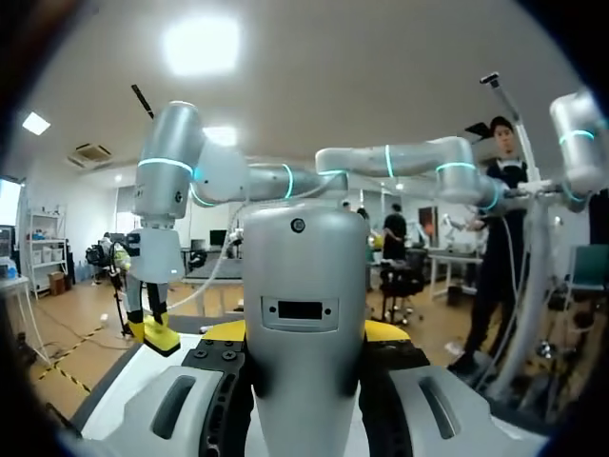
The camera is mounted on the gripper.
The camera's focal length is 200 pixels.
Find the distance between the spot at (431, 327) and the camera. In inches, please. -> Looks like 70.9 inches.
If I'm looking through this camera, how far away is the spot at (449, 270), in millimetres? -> Approximately 2844 millimetres.
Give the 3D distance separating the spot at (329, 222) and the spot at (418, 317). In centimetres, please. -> Roughly 269.1 centimetres.
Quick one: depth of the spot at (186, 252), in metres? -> It's roughly 3.928 metres from the lens.
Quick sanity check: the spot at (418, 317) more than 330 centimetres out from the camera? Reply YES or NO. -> NO
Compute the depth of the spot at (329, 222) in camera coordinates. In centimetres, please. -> Its depth is about 6.7 centimetres.
